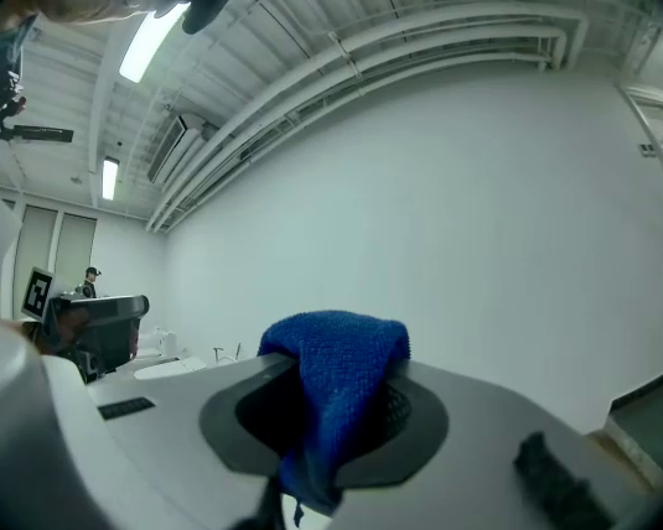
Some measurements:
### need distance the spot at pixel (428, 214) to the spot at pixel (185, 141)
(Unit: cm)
215.8cm.

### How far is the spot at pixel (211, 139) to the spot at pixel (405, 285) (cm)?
190.1cm.

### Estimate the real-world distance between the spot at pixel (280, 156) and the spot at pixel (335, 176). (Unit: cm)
68.5cm.

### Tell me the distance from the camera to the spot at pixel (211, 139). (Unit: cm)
125.8cm.

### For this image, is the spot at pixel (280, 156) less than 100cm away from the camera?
No.

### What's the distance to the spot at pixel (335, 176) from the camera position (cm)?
119.0cm.

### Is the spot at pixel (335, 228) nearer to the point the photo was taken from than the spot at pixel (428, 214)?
No.

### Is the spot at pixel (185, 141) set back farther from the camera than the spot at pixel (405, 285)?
Yes.

